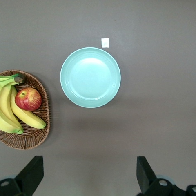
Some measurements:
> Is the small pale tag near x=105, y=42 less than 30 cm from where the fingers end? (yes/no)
no
